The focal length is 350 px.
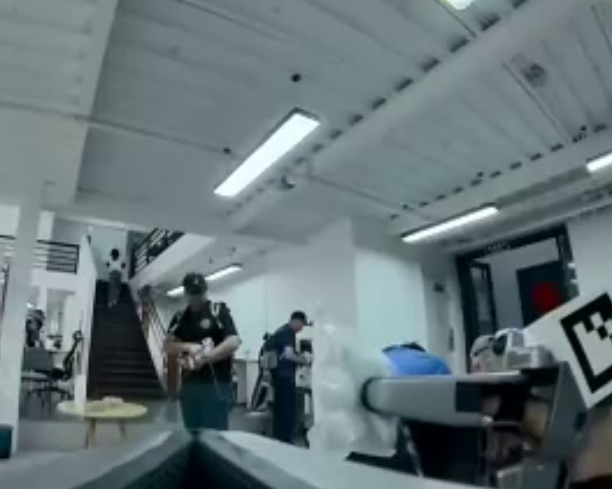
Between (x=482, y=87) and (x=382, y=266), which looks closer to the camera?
(x=482, y=87)

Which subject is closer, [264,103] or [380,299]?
[264,103]

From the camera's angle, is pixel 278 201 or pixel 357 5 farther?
pixel 278 201

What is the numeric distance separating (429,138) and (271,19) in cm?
191.7

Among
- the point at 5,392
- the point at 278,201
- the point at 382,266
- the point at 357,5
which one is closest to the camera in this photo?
the point at 357,5

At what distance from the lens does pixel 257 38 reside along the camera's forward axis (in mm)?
2002

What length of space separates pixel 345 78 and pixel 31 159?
288.9cm

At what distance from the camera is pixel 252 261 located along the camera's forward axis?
5.404 metres

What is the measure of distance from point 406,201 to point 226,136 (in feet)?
8.295

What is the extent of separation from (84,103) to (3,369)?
2.613m

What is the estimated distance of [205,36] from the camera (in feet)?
6.267

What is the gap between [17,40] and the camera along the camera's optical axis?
1505mm

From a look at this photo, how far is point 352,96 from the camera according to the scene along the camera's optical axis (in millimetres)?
2646

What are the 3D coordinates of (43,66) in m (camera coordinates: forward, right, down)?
(1.751, -1.642, -1.242)

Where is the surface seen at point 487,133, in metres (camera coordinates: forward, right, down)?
(3.253, 1.710, -1.005)

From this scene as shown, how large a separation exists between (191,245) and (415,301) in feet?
10.636

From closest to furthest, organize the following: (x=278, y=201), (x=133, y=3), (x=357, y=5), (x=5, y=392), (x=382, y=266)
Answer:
(x=133, y=3) → (x=357, y=5) → (x=5, y=392) → (x=278, y=201) → (x=382, y=266)

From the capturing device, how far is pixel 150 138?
253.8 centimetres

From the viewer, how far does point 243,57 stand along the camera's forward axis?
6.964 feet

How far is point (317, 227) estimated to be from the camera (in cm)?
501.8

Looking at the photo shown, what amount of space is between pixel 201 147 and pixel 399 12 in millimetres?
1862

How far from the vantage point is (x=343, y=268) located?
4600 millimetres

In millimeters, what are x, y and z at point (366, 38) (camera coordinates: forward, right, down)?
(2127, 432, -1278)
